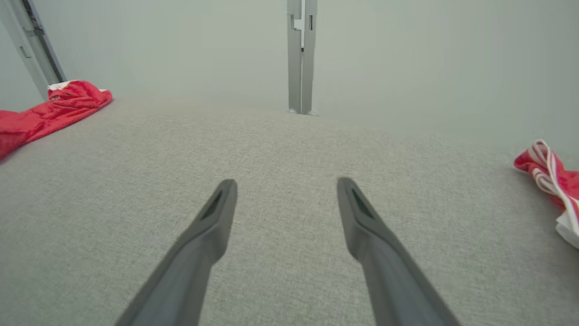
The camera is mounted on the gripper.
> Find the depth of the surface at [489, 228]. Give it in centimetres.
~23 centimetres
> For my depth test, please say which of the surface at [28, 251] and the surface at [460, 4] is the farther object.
the surface at [460, 4]
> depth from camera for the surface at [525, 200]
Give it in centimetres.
~26 centimetres
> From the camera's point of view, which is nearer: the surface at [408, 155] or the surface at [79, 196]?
the surface at [79, 196]
